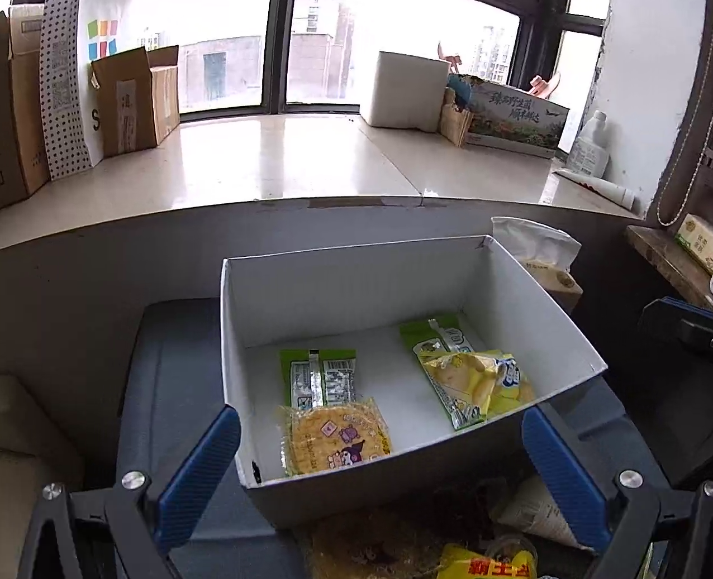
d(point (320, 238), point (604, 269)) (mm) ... 600
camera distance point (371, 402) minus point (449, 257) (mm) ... -55
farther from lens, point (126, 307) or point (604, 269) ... point (604, 269)
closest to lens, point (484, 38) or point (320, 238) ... point (320, 238)
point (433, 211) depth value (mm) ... 433
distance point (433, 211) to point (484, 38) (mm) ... 777
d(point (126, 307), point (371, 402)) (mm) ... 359
